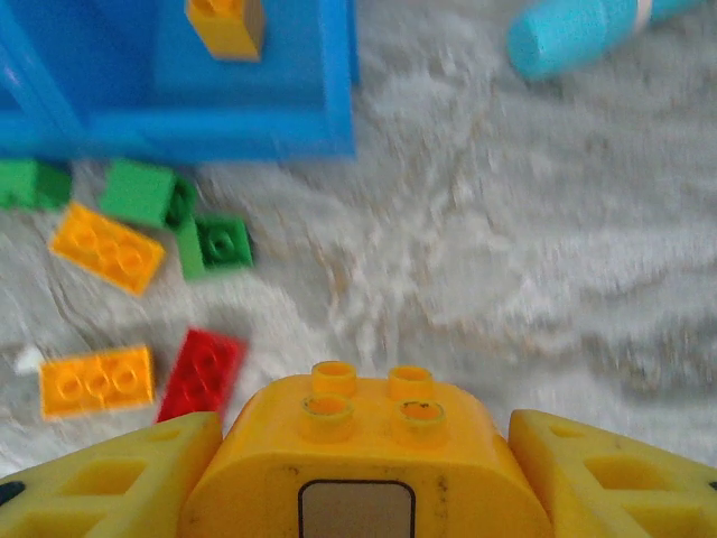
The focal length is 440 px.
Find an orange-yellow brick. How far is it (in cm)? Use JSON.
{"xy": [126, 258], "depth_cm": 25.4}
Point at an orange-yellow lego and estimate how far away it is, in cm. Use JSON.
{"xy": [230, 25], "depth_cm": 25.2}
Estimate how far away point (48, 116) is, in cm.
21.9
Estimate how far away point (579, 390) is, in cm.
25.0
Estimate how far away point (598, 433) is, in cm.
7.8
